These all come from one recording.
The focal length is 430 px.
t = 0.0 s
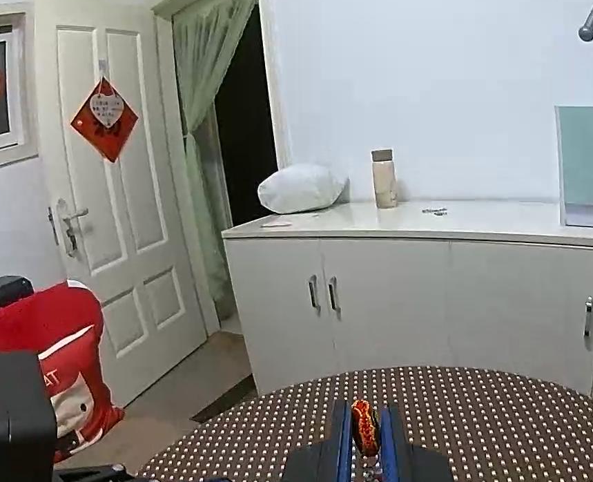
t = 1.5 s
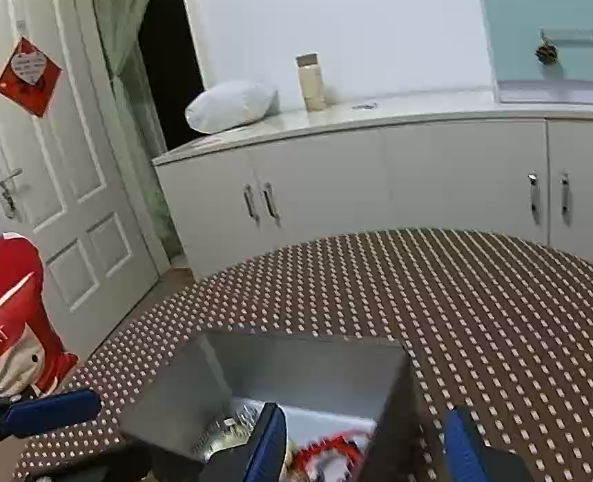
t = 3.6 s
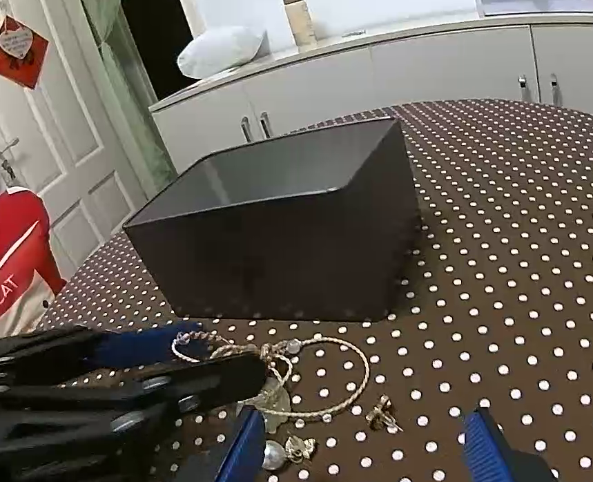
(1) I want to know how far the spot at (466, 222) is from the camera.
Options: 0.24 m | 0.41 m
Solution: 0.24 m
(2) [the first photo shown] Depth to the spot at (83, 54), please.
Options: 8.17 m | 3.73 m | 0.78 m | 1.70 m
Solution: 1.70 m
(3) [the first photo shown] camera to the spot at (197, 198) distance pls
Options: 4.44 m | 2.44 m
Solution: 2.44 m
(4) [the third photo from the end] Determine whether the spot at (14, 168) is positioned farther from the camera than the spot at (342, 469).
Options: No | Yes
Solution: Yes
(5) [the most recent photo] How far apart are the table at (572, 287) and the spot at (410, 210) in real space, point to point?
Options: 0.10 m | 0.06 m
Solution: 0.10 m
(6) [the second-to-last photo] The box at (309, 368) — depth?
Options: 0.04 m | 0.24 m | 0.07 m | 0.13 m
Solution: 0.24 m
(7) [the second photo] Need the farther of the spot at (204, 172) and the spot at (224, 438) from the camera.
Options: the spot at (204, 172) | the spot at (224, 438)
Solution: the spot at (204, 172)
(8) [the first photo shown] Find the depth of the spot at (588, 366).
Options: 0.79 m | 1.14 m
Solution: 0.79 m
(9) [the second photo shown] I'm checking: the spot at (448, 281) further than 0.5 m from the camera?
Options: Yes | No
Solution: No
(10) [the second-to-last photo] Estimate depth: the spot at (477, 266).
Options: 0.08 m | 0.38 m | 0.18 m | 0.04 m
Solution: 0.38 m
